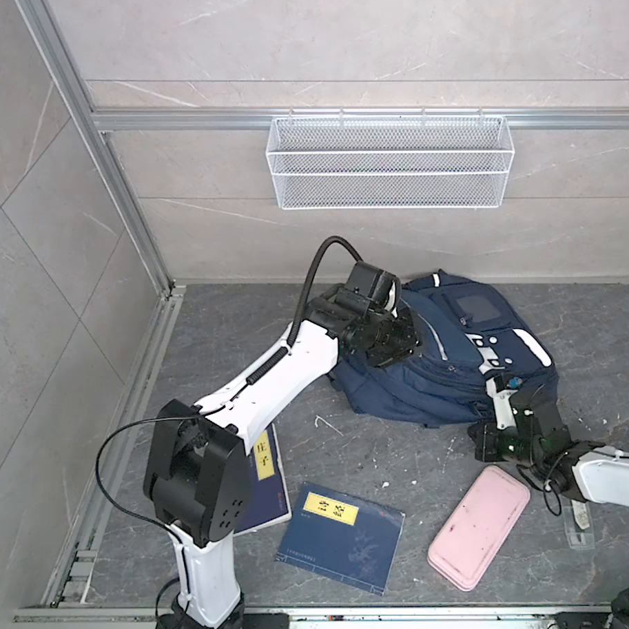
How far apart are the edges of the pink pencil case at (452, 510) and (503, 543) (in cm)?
9.6
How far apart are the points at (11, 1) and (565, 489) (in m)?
1.090
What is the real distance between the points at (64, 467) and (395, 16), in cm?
95.9
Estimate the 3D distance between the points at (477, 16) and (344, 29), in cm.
21.8
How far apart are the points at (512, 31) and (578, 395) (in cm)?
68.7
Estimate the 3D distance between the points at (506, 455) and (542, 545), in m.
0.173
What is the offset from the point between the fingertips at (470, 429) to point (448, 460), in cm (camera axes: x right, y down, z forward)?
-3.9, 5.9, 0.4
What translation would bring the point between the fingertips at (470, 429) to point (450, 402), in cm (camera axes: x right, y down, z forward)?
-4.4, -5.7, -4.7
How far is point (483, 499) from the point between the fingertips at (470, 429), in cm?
12.7
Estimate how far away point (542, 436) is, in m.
0.722
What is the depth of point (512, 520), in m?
0.847
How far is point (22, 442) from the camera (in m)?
0.781
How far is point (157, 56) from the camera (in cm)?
86.4
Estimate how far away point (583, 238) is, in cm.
117.5
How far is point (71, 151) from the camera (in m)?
0.910
